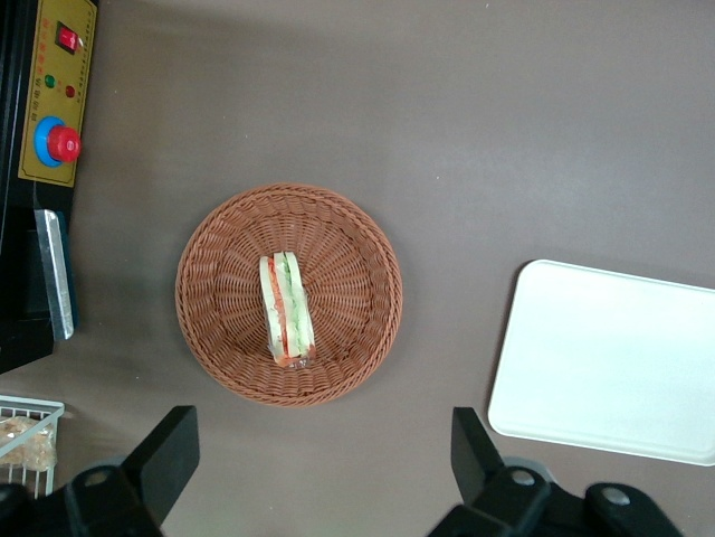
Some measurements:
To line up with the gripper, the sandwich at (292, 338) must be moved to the right in this image.
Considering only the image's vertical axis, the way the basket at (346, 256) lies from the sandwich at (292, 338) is up.
